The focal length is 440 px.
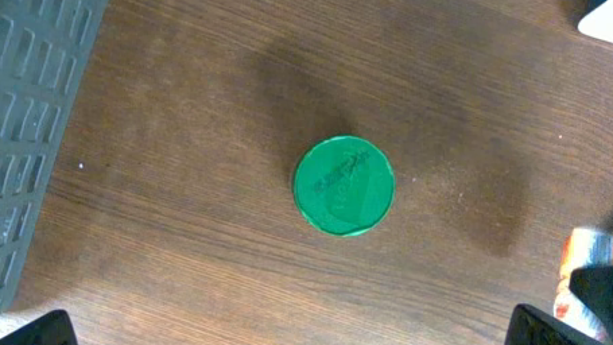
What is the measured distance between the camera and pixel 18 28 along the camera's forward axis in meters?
0.229

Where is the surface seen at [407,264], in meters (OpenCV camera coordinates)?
(0.085, 0.078, 0.372)

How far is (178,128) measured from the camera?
14.17 inches

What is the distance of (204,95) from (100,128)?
90 millimetres

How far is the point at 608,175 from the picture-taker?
0.384 meters

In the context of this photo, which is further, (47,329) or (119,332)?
(119,332)

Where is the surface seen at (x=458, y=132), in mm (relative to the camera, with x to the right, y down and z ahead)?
(129, -34, 375)

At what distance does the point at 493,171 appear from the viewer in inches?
14.85

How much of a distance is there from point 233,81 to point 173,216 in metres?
0.122

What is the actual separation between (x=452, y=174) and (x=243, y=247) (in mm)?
187

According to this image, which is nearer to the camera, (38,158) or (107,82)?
(38,158)

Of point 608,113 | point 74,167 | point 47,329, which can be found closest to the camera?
point 47,329

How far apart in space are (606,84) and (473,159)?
0.136m

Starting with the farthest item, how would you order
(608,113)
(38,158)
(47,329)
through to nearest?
1. (608,113)
2. (38,158)
3. (47,329)

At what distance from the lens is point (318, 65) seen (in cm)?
36.8

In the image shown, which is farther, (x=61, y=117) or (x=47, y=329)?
(x=61, y=117)

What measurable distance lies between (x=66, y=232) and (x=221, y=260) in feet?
0.425

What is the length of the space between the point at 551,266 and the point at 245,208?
10.55 inches

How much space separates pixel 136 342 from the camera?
0.357 m

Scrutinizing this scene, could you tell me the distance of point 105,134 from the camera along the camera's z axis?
35.6cm

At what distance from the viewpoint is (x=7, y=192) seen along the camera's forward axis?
0.281m

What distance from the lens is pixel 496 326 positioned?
37.7 centimetres

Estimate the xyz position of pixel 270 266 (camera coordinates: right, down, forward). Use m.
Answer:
(-0.030, 0.078, 0.364)
